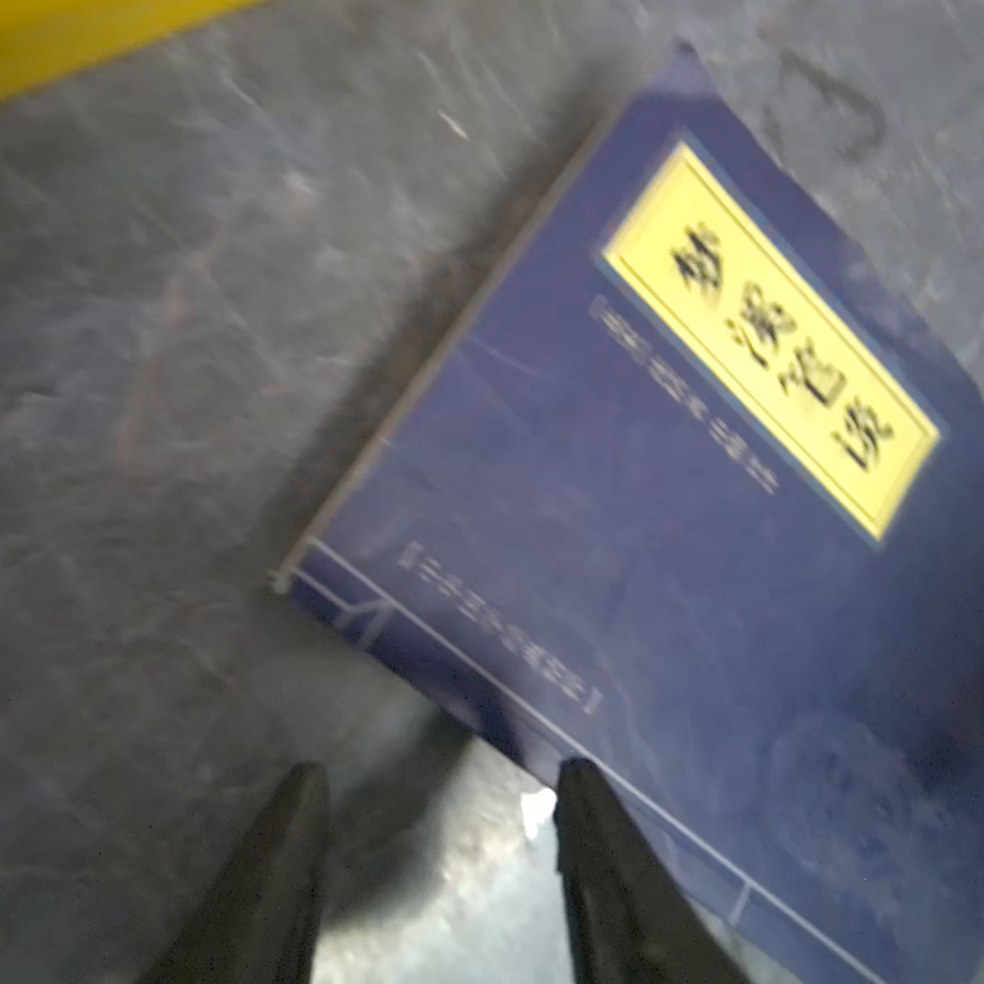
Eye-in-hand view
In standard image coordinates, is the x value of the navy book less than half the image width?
No.

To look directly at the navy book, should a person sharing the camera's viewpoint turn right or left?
Right.

